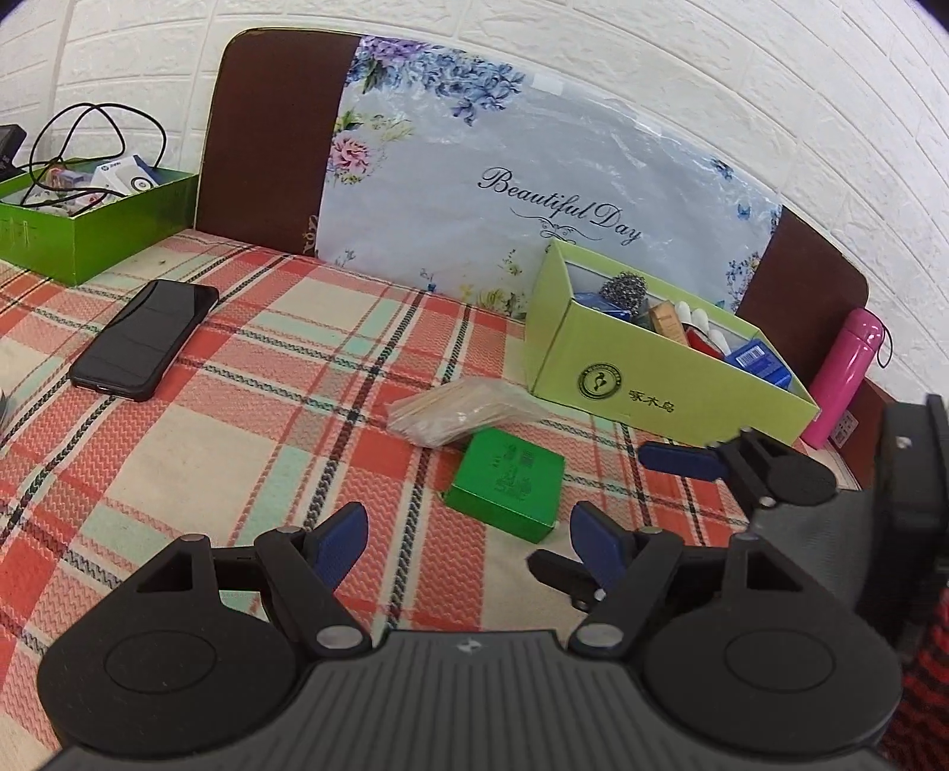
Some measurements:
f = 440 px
If a scanner swept across the photo starting from its right edge, which would it reach first, the pink bottle near (843,380) or the black phone? the pink bottle
Flicking between left and right images of a stereo camera here, which would appear to jump more: the black phone or the pink bottle near (843,380)? the black phone
If a background remover erased everything farther away than the nearer of the pink bottle near (843,380) and the black phone, would the pink bottle near (843,380) be erased? yes
With x counting up from the image's left edge, would assigning the black phone's x to the pink bottle near (843,380) by mistake give an x that is too small or too large? too small
Which way should the lime-green box near (665,380) be pushed to move it toward the middle of the photo, left or right? left
